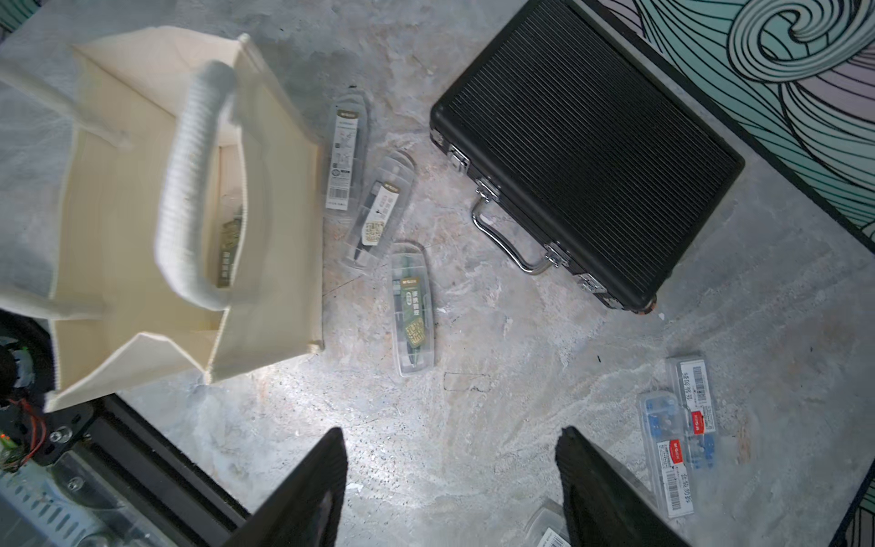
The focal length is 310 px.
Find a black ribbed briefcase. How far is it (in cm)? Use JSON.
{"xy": [588, 152], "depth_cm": 34.4}
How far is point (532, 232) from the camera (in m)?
0.35
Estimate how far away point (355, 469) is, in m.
0.35
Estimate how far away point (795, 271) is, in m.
0.43
